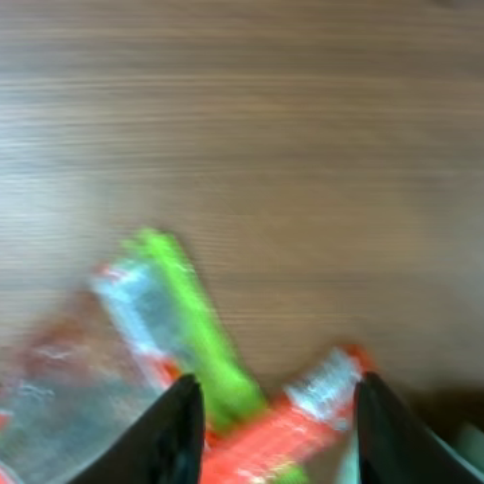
> Determine the left-right offset of the green packet at pixel [148, 288] from the fingertips. (Unit: m) Reply in plain English.
From here, 0.062 meters left.
> How far does the TCP still need to travel forward to reach the level of the green packet at pixel [148, 288] in m? Reply in plain English.
About 0.104 meters along the axis.
